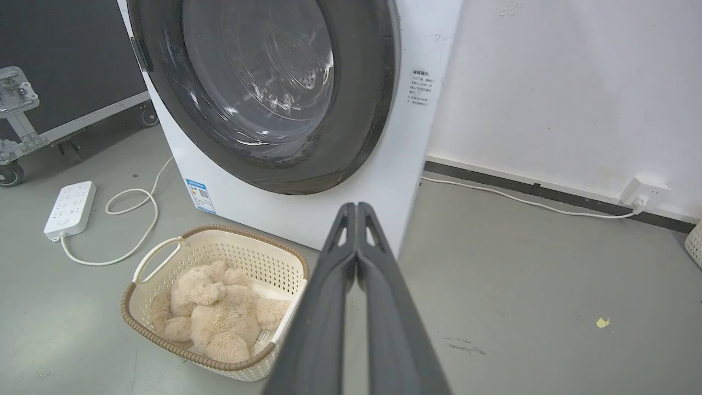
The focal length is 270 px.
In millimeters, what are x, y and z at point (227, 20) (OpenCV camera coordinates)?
(-218, -314, 477)

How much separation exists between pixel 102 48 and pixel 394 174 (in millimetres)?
1223

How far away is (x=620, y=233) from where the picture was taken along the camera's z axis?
83.2 centimetres

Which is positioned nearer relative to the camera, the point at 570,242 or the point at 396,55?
the point at 396,55

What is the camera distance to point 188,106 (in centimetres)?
52.9

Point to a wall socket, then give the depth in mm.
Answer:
[644,192], 792 mm

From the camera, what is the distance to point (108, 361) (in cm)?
50.7

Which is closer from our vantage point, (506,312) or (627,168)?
(506,312)

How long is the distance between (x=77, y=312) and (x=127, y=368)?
8.39 inches

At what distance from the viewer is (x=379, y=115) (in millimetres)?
377

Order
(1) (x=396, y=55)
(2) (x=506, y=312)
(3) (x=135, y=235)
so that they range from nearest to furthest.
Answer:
1. (1) (x=396, y=55)
2. (2) (x=506, y=312)
3. (3) (x=135, y=235)

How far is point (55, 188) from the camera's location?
0.91m

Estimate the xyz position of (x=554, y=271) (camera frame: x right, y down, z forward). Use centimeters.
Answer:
(55.8, 21.0, 71.9)

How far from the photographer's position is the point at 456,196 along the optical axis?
960mm

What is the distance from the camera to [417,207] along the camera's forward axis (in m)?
0.91

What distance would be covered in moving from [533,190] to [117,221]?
137.3cm

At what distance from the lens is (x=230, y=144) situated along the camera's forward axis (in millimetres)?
545

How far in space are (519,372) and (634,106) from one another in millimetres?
778
